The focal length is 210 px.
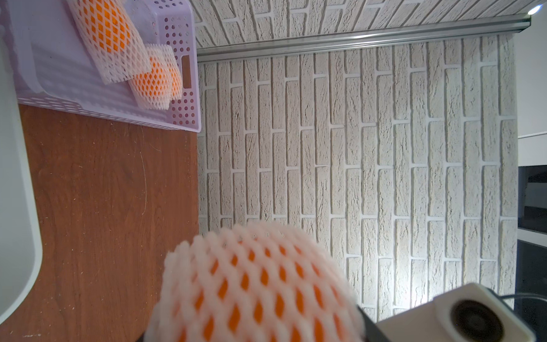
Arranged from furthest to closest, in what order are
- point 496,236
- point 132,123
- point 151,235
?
point 496,236, point 151,235, point 132,123

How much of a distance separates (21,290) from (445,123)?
87.2 cm

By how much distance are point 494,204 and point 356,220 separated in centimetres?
37.3

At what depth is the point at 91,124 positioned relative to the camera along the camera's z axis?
291 mm

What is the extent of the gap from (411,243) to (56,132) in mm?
817

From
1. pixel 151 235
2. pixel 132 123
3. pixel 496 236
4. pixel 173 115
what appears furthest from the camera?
pixel 496 236

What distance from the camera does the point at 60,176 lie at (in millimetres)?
245

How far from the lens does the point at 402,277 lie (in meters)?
0.63

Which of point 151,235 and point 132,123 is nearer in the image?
point 132,123

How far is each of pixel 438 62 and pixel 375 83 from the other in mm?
175

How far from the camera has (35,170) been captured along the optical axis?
8.65 inches

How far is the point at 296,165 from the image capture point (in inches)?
25.99

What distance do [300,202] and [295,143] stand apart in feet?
0.57

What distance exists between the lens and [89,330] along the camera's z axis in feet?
0.89

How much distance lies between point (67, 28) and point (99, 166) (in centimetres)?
17.2

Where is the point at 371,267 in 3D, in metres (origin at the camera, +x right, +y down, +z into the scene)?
(0.298, 0.278, 0.636)

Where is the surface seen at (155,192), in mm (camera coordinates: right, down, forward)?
(-253, 44, 427)

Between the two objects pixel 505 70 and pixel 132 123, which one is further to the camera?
pixel 505 70

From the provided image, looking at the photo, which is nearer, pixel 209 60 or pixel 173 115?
pixel 173 115

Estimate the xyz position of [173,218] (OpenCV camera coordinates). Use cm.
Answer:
(-24.7, 10.9, 49.2)

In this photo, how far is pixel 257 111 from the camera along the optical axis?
673 mm

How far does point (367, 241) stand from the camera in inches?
25.16

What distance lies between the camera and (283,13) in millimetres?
554
